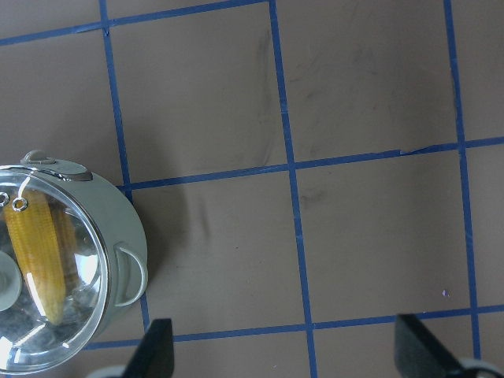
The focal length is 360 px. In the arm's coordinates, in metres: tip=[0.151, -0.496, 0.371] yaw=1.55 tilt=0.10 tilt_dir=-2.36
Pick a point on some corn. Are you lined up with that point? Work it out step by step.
Corn: at (30, 226)
Where the gripper would land: (282, 222)
Error right in the picture ≈ -0.318 m
Error up in the picture ≈ 0.010 m
Picture right, in the arm's axes = (cos(yaw), sin(yaw)) = (cos(1.55), sin(1.55)) = (0.021, 1.000)
Picture up, in the arm's axes = (-sin(yaw), cos(yaw)) = (-1.000, 0.021)
Move = error right · picture right + error up · picture up = -0.318 · (0.021, 1.000) + 0.010 · (-1.000, 0.021) = (-0.017, -0.318) m
Goal = tip + move = (0.151, -0.496) + (-0.017, -0.318) = (0.134, -0.814) m
Distance to move = √((-0.017)² + (-0.318)²) = 0.318 m
Lined up (within 0.02 m)? 0.318 ≥ 0.02, so no
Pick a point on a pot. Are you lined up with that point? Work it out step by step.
Pot: at (74, 246)
Where the gripper would land: (282, 222)
Error right in the picture ≈ -0.271 m
Error up in the picture ≈ -0.018 m
Picture right, in the arm's axes = (cos(yaw), sin(yaw)) = (cos(1.55), sin(1.55)) = (0.021, 1.000)
Picture up, in the arm's axes = (-sin(yaw), cos(yaw)) = (-1.000, 0.021)
Move = error right · picture right + error up · picture up = -0.271 · (0.021, 1.000) + (-0.018) · (-1.000, 0.021) = (0.012, -0.271) m
Goal = tip + move = (0.151, -0.496) + (0.012, -0.271) = (0.163, -0.767) m
Distance to move = √(0.012² + (-0.271)²) = 0.271 m
Lined up (within 0.02 m)? 0.271 ≥ 0.02, so no
